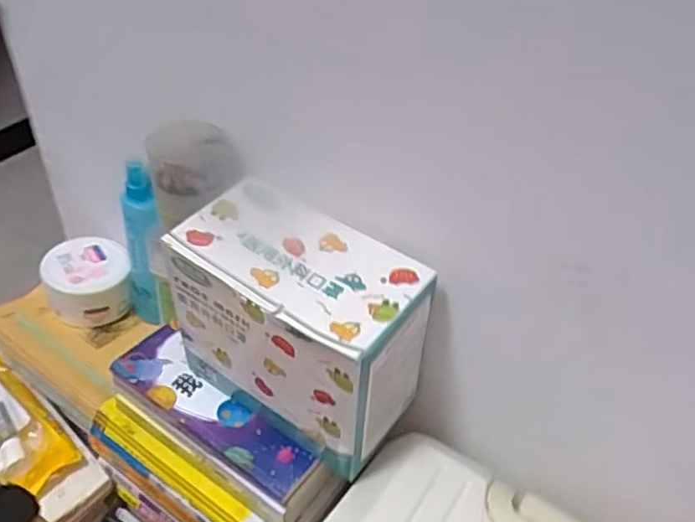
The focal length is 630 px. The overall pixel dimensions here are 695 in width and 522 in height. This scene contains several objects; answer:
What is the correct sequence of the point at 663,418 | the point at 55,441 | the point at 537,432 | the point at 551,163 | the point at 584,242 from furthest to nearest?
1. the point at 55,441
2. the point at 537,432
3. the point at 663,418
4. the point at 584,242
5. the point at 551,163

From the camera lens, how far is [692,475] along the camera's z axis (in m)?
0.436

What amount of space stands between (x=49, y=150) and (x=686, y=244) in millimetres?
664

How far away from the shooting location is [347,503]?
0.488 m

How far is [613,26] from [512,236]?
0.701 ft

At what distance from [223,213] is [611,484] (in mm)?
363

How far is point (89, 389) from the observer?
26.41 inches

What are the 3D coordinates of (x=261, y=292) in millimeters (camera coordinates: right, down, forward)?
(-61, 23, 450)

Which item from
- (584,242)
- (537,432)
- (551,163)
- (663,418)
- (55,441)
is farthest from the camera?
(55,441)

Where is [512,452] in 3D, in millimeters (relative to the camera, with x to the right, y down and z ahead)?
(135, 156, 510)

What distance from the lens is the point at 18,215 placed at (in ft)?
6.310

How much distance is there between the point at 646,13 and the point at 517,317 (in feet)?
0.962

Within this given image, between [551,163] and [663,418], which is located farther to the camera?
[663,418]

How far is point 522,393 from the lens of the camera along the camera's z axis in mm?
487

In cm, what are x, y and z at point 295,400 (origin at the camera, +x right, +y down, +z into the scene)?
(-4.0, 10.6, 48.1)

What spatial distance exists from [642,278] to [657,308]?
0.028 meters

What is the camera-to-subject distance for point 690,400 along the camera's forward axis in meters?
0.418

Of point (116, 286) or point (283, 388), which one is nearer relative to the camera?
point (283, 388)

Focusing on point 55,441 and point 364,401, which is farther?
point 55,441

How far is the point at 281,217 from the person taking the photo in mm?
496

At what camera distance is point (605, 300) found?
40.0 cm

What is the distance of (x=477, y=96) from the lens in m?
0.300

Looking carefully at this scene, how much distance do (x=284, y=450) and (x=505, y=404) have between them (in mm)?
186
